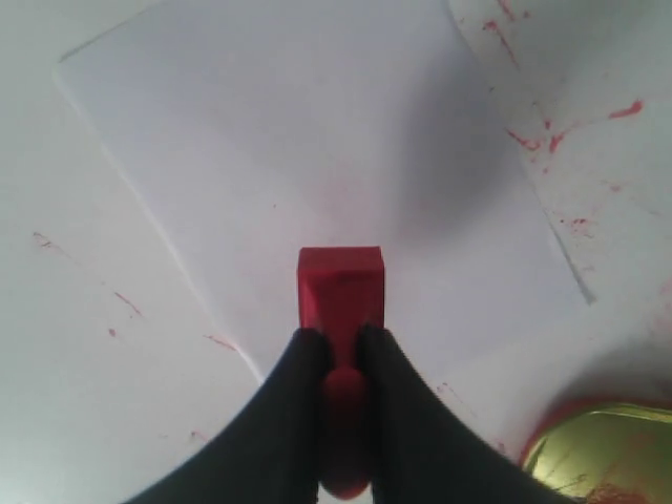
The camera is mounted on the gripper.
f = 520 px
**Question:** distance from point (124, 154) to the white paper at (314, 158)?
**Answer:** about 57 millimetres

**Question:** Given point (300, 435) and the white paper at (314, 158), return the one farther from the camera.
**Answer:** the white paper at (314, 158)

**Question:** Estimate depth: point (523, 173).
**Answer:** about 154 millimetres

**Question:** What's the straight distance from point (82, 356) over to the red stamp at (341, 294)?
**Answer:** about 109 millimetres

**Question:** Work out how far the red stamp at (341, 294) is from the camera's viewpoint.
**Answer:** about 115 millimetres

**Question:** Does point (124, 154) lie beyond 300 millimetres of the camera?
**Answer:** no

